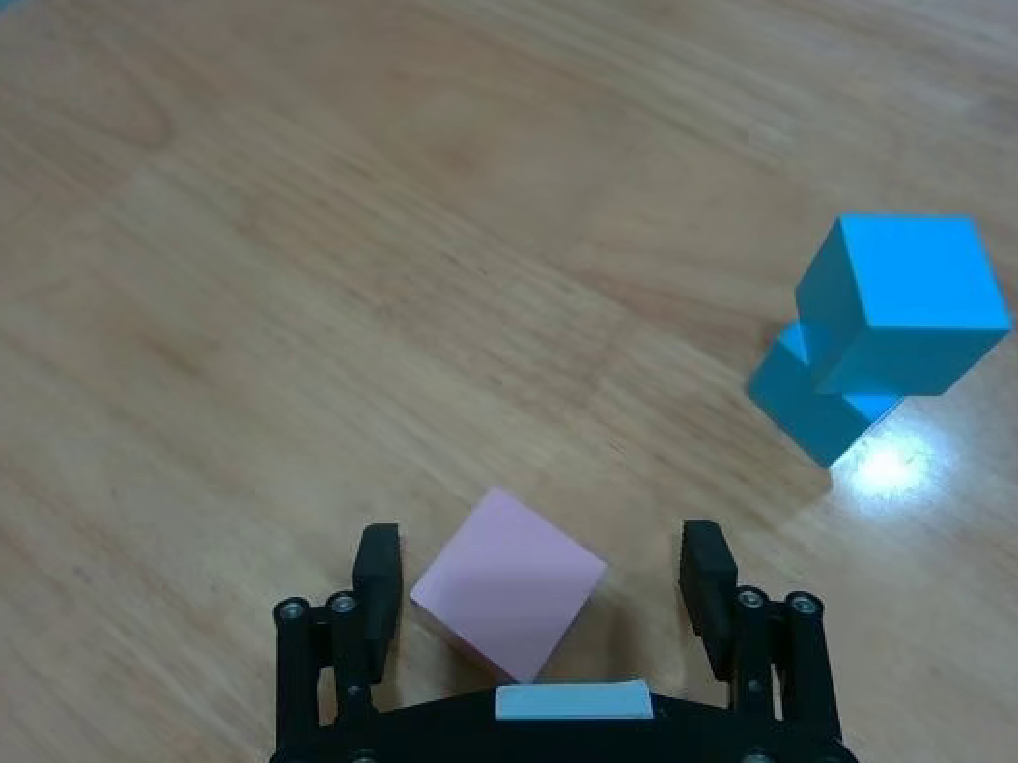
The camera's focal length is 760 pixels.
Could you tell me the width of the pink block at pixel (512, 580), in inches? 1.2 in.
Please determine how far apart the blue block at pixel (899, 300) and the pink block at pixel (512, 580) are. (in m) 0.099 m.
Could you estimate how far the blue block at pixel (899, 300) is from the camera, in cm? 15.7 cm.
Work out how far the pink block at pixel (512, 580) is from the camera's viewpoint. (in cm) 15.6 cm.
